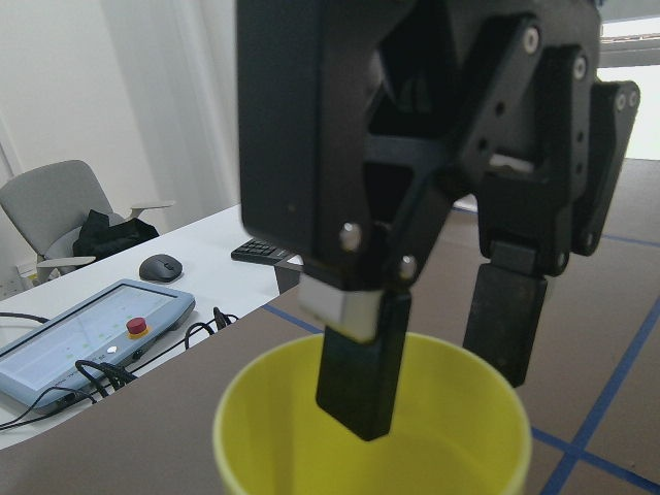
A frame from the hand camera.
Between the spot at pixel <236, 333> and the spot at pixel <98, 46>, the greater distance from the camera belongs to the spot at pixel <98, 46>.
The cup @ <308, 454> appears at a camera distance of 5.4 in.
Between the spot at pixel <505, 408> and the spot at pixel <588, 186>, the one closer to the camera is the spot at pixel <505, 408>.
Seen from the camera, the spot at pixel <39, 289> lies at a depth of 40.1 in.
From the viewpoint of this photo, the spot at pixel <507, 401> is 4.3 in away.
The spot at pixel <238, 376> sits 4.7 in from the camera.
